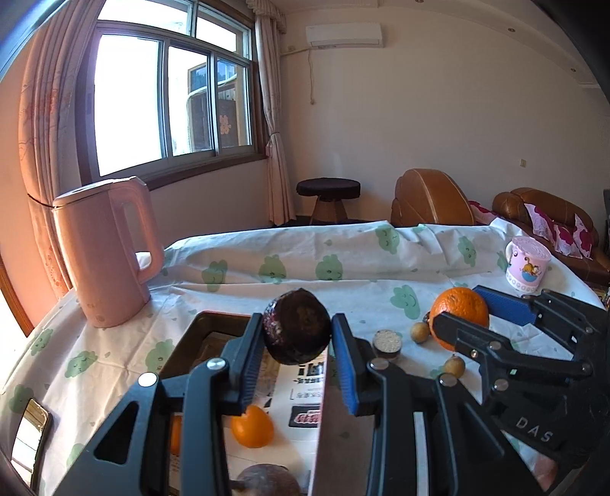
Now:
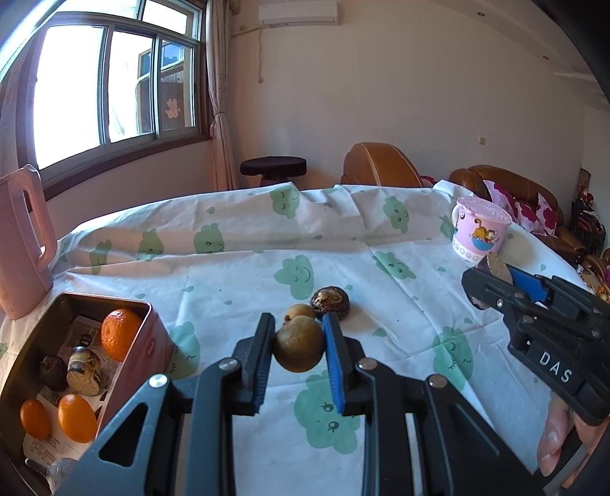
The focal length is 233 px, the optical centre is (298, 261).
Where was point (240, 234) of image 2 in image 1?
[356, 266]
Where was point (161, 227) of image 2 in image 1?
[284, 254]
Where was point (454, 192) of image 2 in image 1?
[507, 230]
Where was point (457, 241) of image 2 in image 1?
[510, 274]
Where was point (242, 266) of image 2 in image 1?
[363, 292]
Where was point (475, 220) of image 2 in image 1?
[525, 258]
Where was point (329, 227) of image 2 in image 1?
[423, 263]
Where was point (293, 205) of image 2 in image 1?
[394, 242]
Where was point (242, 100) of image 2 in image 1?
[296, 121]
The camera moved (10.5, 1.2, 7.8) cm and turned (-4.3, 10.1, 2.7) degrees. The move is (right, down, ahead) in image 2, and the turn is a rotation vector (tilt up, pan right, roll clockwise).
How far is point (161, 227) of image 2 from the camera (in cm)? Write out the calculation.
Same point in image 1: (284, 254)
Lens distortion: too large to triangulate
Estimated depth: about 29.0 cm
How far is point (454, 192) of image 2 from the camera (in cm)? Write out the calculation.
Same point in image 1: (507, 230)
Lens distortion: too large to triangulate
Estimated depth: about 39.4 cm
